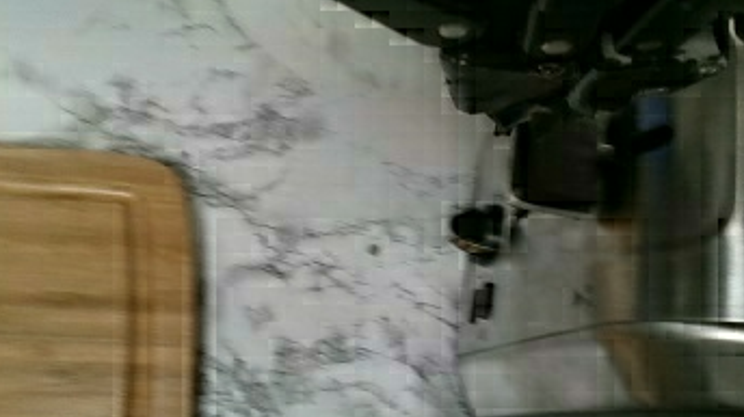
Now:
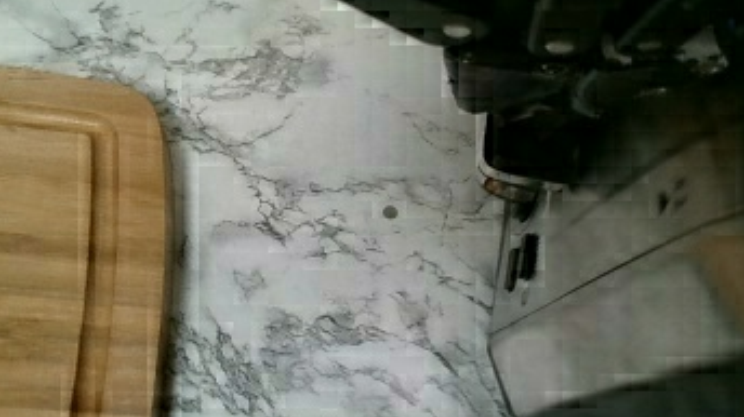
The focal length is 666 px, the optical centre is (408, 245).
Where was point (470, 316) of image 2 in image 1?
[440, 334]
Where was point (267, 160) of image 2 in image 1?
[269, 211]
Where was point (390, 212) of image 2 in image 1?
[374, 250]
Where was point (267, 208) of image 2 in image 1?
[271, 252]
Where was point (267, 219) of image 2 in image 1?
[271, 261]
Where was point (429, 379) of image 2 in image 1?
[406, 387]
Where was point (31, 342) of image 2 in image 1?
[89, 379]
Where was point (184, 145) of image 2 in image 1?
[199, 202]
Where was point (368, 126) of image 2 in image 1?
[351, 176]
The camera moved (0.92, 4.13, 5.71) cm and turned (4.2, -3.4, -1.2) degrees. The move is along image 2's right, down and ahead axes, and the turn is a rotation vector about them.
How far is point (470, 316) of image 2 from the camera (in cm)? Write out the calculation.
In image 1: (440, 334)
Lens distortion: small
Corrected for the turn = (440, 334) rotated by (-4.2, 3.4, 1.2) degrees = (478, 386)
Disparity in y = 386 - 316 = 70 px
Pixels from centre = 386 - 245 = 141 px
Depth = (focal length · move down - pixels from centre · move ahead) / disparity = (666 · 4.13 - 141 · 5.71) / 70 = (2750.58 - 805.11) / 70 = 1945.47 / 70 = 27.8 cm
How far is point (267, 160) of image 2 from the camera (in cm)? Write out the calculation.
In image 1: (269, 211)
Lens distortion: small
Corrected for the turn = (269, 211) rotated by (-4.2, 3.4, 1.2) degrees = (310, 258)
Disparity in y = 258 - 160 = 98 px
Pixels from centre = 258 - 245 = 13 px
Depth = (focal length · move down - pixels from centre · move ahead) / disparity = (666 · 4.13 - 13 · 5.71) / 98 = (2750.58 - 74.23) / 98 = 2676.35 / 98 = 27.3 cm
